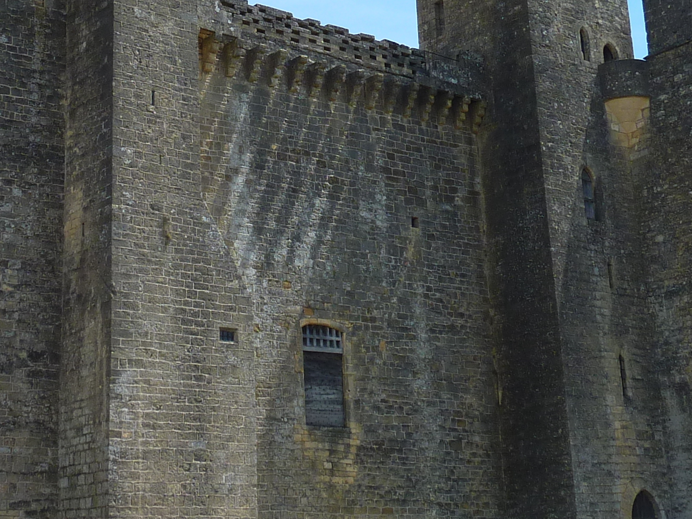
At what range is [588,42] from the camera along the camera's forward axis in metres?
27.9

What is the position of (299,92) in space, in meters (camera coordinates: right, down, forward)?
(-0.88, -3.17, 24.51)

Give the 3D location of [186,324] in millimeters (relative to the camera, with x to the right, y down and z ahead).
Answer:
(-2464, 983, 20199)

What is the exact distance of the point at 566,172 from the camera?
26.3 metres

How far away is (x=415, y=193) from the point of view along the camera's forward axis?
25977mm

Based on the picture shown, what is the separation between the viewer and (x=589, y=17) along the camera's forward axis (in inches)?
1106

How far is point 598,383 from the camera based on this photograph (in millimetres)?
25465

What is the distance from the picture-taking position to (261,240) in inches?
913

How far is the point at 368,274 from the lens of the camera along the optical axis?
2468cm

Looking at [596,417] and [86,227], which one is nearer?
[86,227]

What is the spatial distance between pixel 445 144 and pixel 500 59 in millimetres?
2210

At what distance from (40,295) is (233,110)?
201 inches

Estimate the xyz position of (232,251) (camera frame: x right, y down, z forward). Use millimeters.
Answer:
(-1962, -150, 22477)

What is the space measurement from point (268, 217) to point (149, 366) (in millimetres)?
4730

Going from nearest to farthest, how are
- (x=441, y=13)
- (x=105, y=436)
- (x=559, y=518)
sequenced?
(x=105, y=436) → (x=559, y=518) → (x=441, y=13)

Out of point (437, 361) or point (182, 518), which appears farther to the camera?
point (437, 361)

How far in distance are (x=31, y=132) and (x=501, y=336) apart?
1029 cm

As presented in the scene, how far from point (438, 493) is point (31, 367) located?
825 cm

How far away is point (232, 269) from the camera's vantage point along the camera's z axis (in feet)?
69.3

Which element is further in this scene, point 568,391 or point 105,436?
point 568,391

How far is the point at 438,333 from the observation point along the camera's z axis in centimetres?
2547

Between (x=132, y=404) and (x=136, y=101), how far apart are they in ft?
15.7

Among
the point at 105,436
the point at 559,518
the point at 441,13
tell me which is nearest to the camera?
the point at 105,436
